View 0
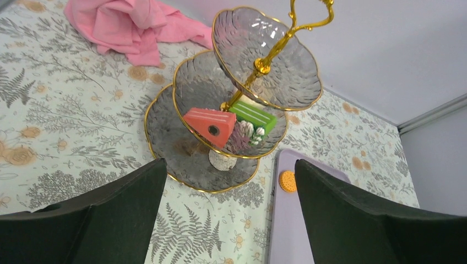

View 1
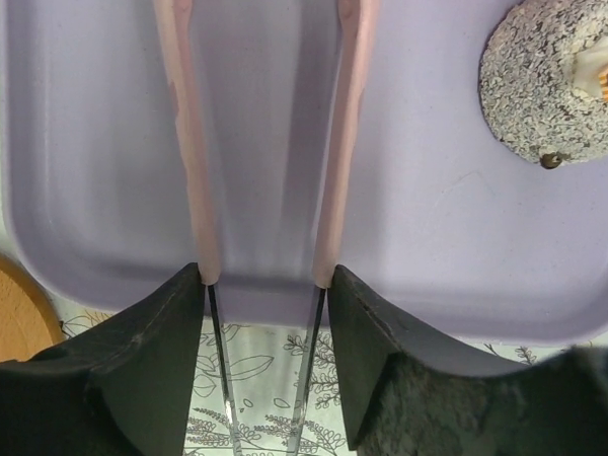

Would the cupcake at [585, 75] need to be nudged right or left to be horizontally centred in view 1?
left
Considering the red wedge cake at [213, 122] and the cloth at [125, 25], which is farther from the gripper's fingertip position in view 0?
cloth
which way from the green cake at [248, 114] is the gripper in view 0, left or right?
left
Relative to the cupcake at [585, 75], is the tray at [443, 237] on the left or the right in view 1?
left
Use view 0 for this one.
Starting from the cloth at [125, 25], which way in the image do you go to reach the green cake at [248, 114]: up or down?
down
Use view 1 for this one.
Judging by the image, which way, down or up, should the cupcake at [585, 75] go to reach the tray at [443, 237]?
down
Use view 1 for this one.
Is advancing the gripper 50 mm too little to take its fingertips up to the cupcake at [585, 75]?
no
